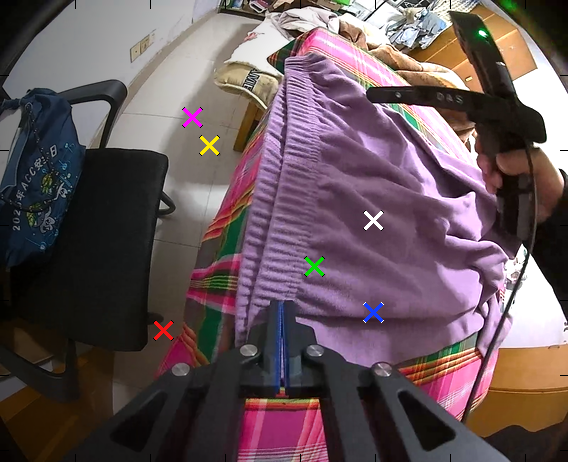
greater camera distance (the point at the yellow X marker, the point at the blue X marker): point at the yellow X marker
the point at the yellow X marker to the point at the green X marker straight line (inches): 36.2
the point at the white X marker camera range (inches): 5.9
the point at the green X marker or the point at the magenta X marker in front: point at the green X marker
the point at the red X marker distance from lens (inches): 26.4
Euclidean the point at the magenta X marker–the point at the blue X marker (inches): 42.7
